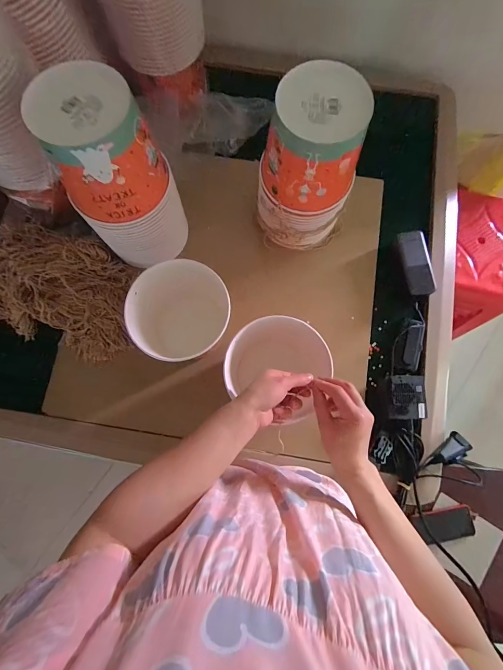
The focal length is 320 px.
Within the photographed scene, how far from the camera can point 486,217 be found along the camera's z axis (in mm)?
858

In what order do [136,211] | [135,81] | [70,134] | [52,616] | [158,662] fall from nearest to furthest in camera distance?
[158,662] → [52,616] → [70,134] → [136,211] → [135,81]

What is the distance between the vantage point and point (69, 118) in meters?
0.381

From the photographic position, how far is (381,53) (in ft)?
2.376

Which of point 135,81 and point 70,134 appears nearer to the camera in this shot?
point 70,134

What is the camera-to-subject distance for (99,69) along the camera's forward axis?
0.380m

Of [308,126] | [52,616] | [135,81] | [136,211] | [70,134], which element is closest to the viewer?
[52,616]

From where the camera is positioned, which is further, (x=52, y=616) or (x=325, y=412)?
(x=325, y=412)

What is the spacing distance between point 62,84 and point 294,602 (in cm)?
58.3

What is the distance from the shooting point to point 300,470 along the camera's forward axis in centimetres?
56.9

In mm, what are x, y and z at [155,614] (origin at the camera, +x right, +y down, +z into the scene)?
(-67, 195, 224)

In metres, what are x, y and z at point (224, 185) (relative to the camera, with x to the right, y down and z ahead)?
(-0.063, -0.355, 0.759)

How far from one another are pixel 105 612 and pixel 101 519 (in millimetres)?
105

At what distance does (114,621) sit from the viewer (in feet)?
0.756

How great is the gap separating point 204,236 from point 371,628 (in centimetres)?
76.8

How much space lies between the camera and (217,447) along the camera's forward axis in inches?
15.29

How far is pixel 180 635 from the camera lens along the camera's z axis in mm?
211

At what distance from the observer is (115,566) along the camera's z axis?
284 mm

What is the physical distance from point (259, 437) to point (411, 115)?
76.9 centimetres

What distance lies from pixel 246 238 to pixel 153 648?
2.535ft

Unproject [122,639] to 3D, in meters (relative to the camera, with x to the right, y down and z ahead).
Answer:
(-0.086, 0.203, 0.214)

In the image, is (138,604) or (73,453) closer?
(138,604)

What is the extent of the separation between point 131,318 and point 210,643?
0.408 m
